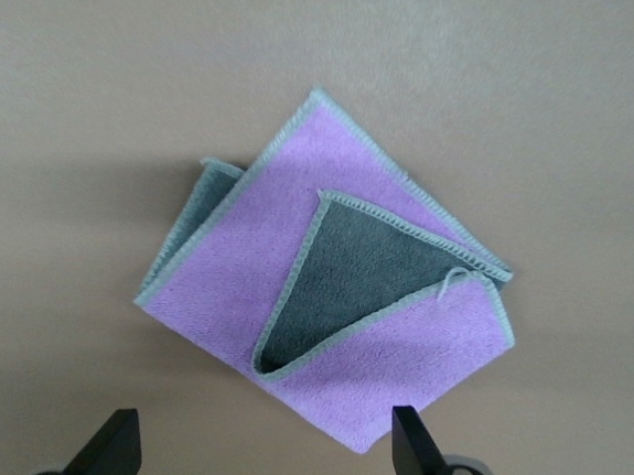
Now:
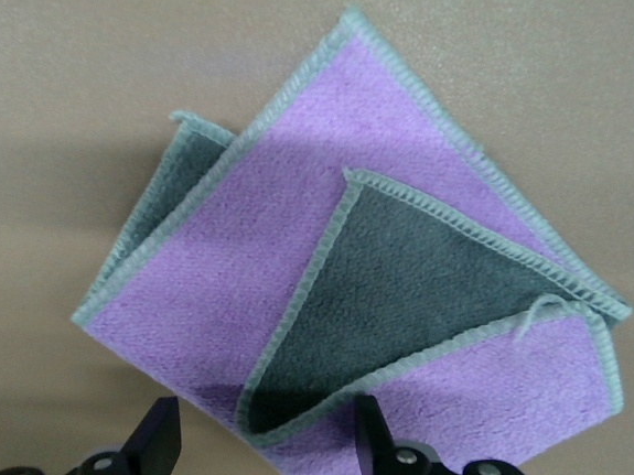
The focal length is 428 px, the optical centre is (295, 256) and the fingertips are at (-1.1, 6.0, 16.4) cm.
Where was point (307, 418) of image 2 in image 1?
[301, 360]
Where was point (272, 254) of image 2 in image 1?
[272, 249]
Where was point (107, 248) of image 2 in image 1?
[156, 250]
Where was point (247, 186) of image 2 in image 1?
[253, 204]
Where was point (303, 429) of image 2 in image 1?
[299, 368]
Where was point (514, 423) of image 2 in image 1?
[442, 357]
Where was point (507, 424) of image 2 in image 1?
[438, 358]
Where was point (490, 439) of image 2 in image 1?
[427, 369]
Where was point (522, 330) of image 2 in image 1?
[442, 292]
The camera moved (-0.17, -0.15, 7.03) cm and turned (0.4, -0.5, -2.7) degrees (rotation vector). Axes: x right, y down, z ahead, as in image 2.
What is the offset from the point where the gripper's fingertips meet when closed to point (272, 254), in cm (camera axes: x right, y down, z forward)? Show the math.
In image 1: (272, 249)
Lens distortion: small
Corrected for the turn = (272, 249) rotated by (-0.4, 0.5, 2.7) degrees = (276, 251)
Disparity in x = 276 - 272 = 4 px, too small to triangulate
Depth ~ 15.2 cm
Right of the camera = (x - centre x) * depth / focal length = (272 - 295) * 15.2 / 428 = -0.8 cm
Down from the camera = (y - centre y) * depth / focal length = (254 - 256) * 15.2 / 428 = -0.1 cm
From the fingertips = (right, down, depth) - fingertips = (-0.8, -0.1, 15.2) - (-1.1, 6.0, 16.4) = (0.3, -6.1, -1.2) cm
Between the fingers? no
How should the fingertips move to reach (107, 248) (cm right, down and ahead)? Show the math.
In image 1: (156, 250)
Lens distortion: small
Corrected for the turn = (156, 250) rotated by (-0.4, 0.5, 2.7) degrees = (160, 247)
Disparity in x = 160 - 107 = 53 px
Pixels from centre = 160 - 295 = -135 px
Depth = (focal length * move right - pixels from centre * move ahead) / disparity = (428 * (-0.17) - (-135) * 7.03) / 53 = (-72.76 - (-949.05)) / 53 = 876.29 / 53 = 16.5 cm
Right of the camera = (x - centre x) * depth / focal length = (107 - 295) * 16.5 / 428 = -7.2 cm
Down from the camera = (y - centre y) * depth / focal length = (248 - 256) * 16.5 / 428 = -0.3 cm
From the fingertips = (right, down, depth) - fingertips = (-7.2, -0.3, 16.5) - (-1.1, 6.0, 16.4) = (-6.1, -6.3, 0.1) cm
Between the fingers? no
